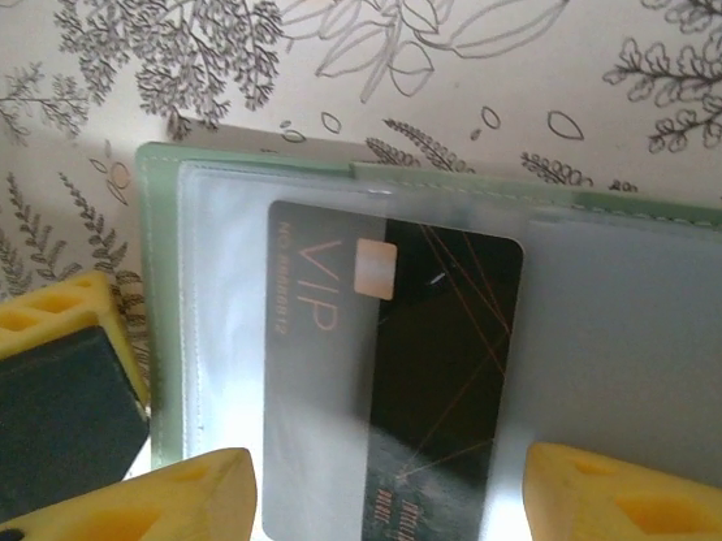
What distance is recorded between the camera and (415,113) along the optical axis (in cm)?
9.9

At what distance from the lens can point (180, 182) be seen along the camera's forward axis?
13.0cm

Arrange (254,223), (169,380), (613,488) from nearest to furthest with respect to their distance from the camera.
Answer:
(613,488) < (254,223) < (169,380)

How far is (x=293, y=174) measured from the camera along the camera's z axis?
0.11m

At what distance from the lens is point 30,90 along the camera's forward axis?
16.0cm

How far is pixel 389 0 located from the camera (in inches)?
3.85

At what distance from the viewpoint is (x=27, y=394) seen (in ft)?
0.34

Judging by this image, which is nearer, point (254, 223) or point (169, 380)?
point (254, 223)

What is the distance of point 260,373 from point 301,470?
2.6 cm

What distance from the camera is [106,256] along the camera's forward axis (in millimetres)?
155

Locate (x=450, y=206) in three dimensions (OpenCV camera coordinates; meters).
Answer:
(0.017, -0.012, 0.095)

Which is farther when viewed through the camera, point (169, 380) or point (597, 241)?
point (169, 380)

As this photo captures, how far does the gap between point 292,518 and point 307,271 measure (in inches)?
2.62

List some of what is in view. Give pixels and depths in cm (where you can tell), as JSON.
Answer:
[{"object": "clear pocket", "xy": [224, 288]}, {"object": "card holder", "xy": [694, 340], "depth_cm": 7.8}]

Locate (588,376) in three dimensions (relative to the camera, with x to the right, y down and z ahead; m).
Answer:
(0.040, 0.018, 0.086)

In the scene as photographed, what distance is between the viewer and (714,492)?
0.07m

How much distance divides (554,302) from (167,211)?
9.9 cm

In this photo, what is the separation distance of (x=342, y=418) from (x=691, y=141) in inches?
3.41
